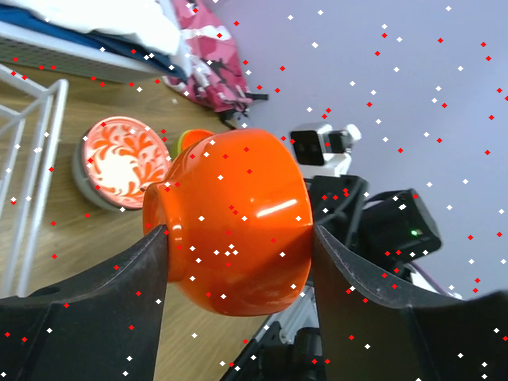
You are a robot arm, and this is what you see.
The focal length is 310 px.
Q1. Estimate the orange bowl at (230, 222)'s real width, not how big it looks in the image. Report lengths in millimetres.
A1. 84 mm

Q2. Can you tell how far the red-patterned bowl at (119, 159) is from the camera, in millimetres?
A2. 407 mm

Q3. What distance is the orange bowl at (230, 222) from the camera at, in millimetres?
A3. 129 mm

